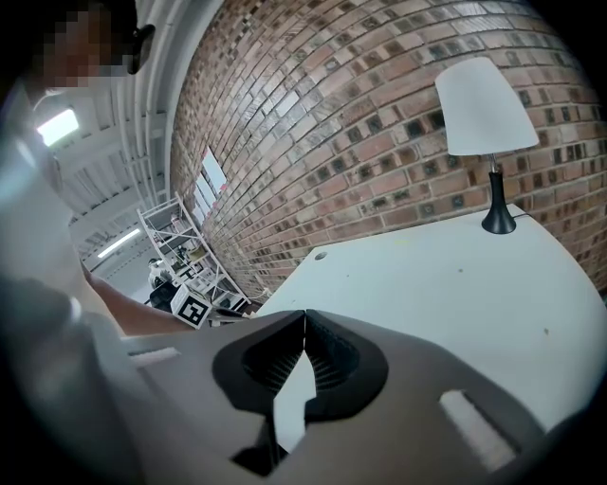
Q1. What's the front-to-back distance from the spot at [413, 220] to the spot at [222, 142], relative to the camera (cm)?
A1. The spot at [222, 142] is farther by 27.9 cm.

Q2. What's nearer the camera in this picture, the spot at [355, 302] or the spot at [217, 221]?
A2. The spot at [355, 302] is closest.

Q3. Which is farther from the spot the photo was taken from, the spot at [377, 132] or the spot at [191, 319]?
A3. The spot at [377, 132] is further away.

